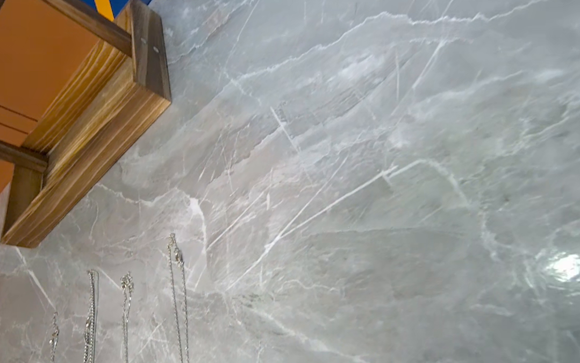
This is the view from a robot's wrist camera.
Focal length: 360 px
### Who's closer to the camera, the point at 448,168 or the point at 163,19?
The point at 448,168

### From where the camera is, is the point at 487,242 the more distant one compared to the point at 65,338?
Nope

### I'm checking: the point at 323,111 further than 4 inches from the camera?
Yep

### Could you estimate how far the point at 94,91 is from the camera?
20.5 inches

